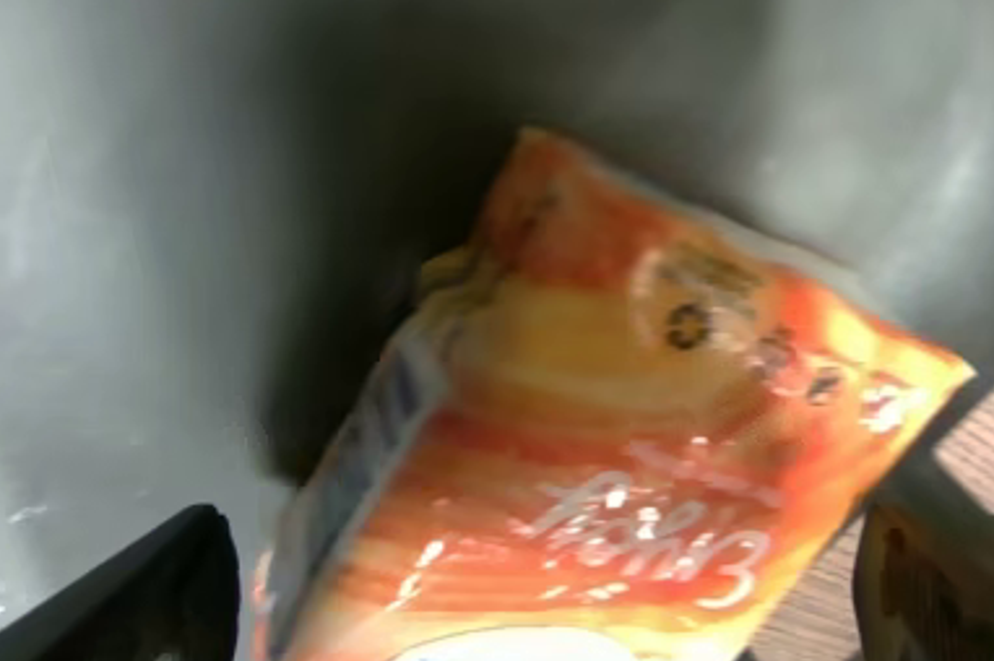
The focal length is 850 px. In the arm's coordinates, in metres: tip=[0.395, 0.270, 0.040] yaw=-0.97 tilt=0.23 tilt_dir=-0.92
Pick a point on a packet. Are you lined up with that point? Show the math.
Packet: pixel (641, 407)
Going straight down, the gripper lands at: (539, 548)
Gap right in the image: about 0.009 m
Gap up in the image: about 0.023 m
Image right, in the arm's axes = (cos(yaw), sin(yaw)) = (cos(-0.97), sin(-0.97)) = (0.565, -0.825)
Image up, in the arm's axes = (-sin(yaw), cos(yaw)) = (0.825, 0.565)
Move = gap right * image right + gap up * image up = 0.009 * (0.565, -0.825) + 0.023 * (0.825, 0.565) = (0.024, 0.006) m
Goal = tip + move = (0.395, 0.270) + (0.024, 0.006) = (0.419, 0.276) m
Length of the move = sqrt(0.024^2 + 0.006^2) = 0.025 m
Lined up (within 0.02 m)? 0.025 >= 0.02, so no
